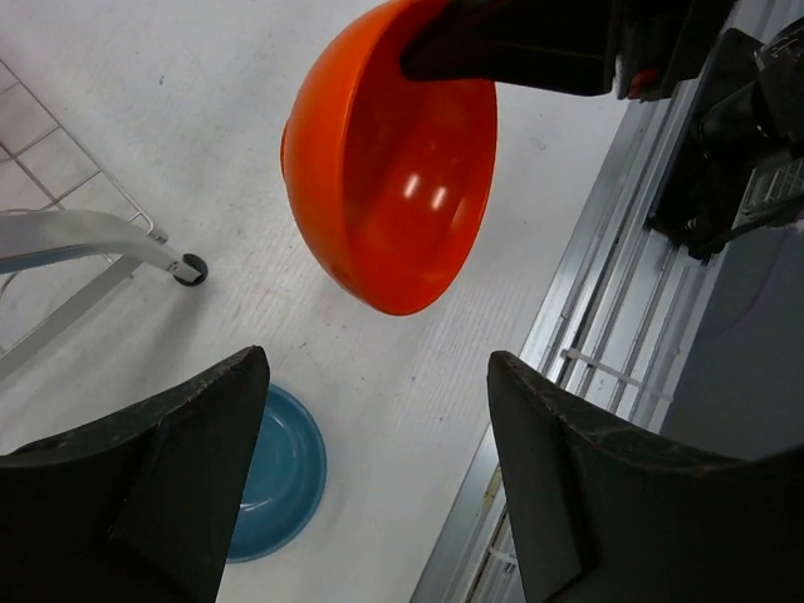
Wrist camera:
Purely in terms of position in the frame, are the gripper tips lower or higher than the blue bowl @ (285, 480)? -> Higher
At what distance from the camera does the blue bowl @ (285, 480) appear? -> 13.8 inches
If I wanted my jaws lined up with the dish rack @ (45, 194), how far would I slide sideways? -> Left: 9.6 inches
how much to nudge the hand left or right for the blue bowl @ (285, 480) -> Left: 2.8 inches
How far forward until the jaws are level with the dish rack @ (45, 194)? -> 7.9 inches
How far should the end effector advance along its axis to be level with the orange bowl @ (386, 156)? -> 4.1 inches
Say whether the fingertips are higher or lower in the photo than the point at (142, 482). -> Higher
